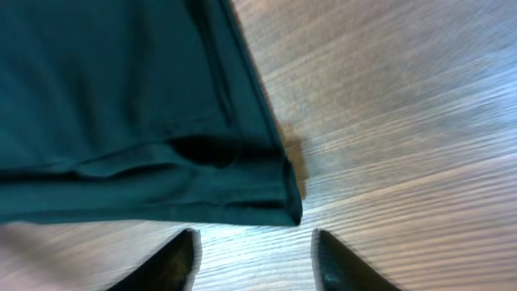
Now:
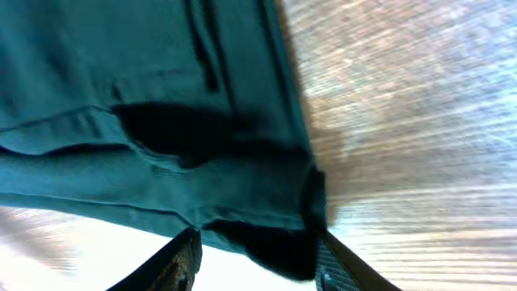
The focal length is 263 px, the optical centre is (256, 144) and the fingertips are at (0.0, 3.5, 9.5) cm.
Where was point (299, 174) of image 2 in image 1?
[279, 163]
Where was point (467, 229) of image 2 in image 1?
[376, 189]
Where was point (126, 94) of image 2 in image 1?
[175, 132]
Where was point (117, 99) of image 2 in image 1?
[169, 135]
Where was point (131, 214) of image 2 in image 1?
[171, 211]
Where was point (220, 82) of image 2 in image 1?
[232, 121]
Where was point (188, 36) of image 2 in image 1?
[215, 99]
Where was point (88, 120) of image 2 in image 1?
[146, 150]
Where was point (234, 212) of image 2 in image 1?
[246, 192]
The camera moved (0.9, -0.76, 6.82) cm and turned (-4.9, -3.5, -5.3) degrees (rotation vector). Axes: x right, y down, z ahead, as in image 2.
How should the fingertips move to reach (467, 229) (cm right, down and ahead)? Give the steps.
Match in image 1: (376, 189)
Lens distortion: small
With the camera's turn undone = (376, 189) rotated by (4.9, 3.5, 5.3) degrees = (390, 179)
Shift in x = 390 − 467 = -77 px
Pixels from centre = 390 − 256 = 134 px
Depth = (focal length × move right − pixels from centre × move ahead) / shift = (263 × 0.9 − 134 × 6.82) / (-77) = (236.7 − 913.88) / (-77) = -677.18 / (-77) = 8.8 cm
Right of the camera ≈ 7.2 cm
Down from the camera ≈ 2.9 cm
Offset = (right, down, depth) − fingertips = (7.2, 2.9, 8.8) − (0.0, 3.5, 9.5) = (7.2, -0.6, -0.7) cm
If I closed now, would that point be between the fingertips? no
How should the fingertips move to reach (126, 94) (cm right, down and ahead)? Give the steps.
Match in image 1: (175, 132)
Lens distortion: small
With the camera's turn undone = (175, 132) rotated by (4.9, 3.5, 5.3) degrees = (194, 103)
Shift in x = 194 − 126 = 68 px
Pixels from centre = 194 − 256 = -62 px
Depth = (focal length × move right − pixels from centre × move ahead) / shift = (263 × 0.9 − (-62) × 6.82) / 68 = (236.7 − (-422.84)) / 68 = 659.54 / 68 = 9.7 cm
Right of the camera = (x − centre x) × depth / focal length = (126 − 256) × 9.7 / 263 = -4.8 cm
Down from the camera = (y − centre y) × depth / focal length = (94 − 144) × 9.7 / 263 = -1.8 cm
Offset = (right, down, depth) − fingertips = (-4.8, -1.8, 9.7) − (0.0, 3.5, 9.5) = (-4.8, -5.3, 0.2) cm
If I closed now, would that point be between the fingertips? no
